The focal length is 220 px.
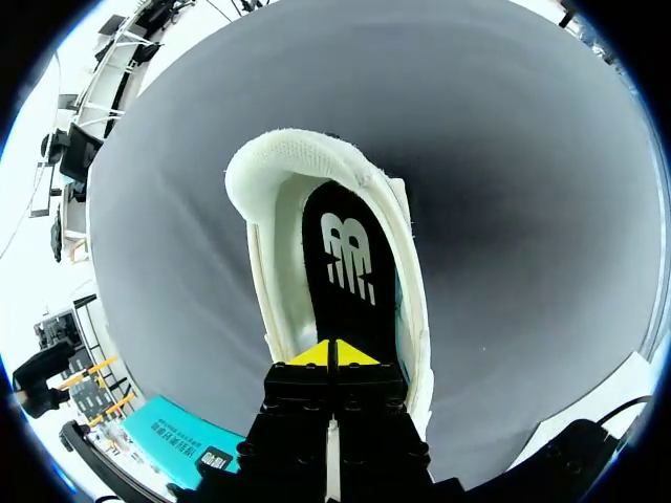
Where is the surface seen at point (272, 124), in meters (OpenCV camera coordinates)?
(-0.057, -0.123, 0.173)

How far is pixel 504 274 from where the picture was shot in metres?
0.147

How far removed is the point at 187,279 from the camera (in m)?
0.226

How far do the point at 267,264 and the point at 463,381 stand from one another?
0.212 metres

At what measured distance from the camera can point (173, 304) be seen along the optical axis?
0.242 metres

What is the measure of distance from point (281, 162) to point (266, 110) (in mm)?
160

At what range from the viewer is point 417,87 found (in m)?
0.139

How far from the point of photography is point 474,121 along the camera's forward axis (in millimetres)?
133

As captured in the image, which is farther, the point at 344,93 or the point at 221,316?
the point at 221,316

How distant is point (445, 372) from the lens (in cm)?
17.1

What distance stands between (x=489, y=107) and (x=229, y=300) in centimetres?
31.8

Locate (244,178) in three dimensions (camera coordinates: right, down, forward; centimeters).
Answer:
(-3.2, -2.8, 7.1)

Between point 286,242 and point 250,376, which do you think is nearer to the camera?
point 286,242

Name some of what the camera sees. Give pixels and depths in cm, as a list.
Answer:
- shoe (275,272): 11.2 cm
- black insole (346,263): 13.1 cm

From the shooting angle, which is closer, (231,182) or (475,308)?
(231,182)

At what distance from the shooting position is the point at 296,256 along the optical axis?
0.427 feet

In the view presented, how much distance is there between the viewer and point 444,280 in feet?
0.529

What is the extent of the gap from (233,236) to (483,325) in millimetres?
248
